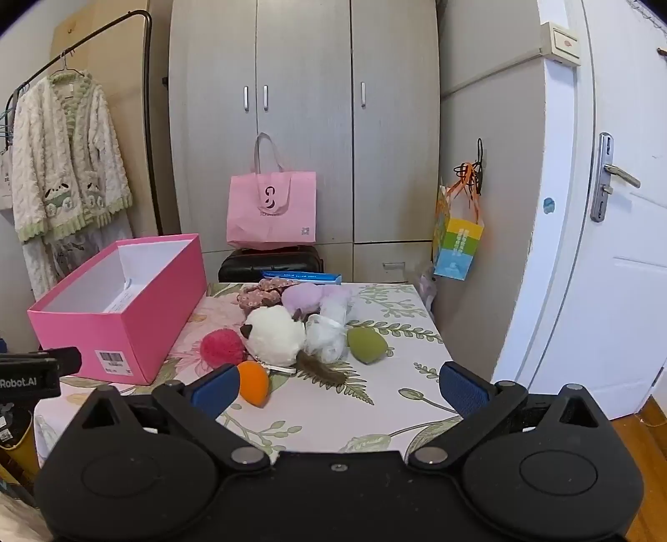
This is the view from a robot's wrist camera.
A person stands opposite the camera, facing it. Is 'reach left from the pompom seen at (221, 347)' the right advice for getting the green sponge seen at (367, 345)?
Yes
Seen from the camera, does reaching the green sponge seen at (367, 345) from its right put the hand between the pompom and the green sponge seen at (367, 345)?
No
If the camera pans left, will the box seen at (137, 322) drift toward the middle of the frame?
Yes
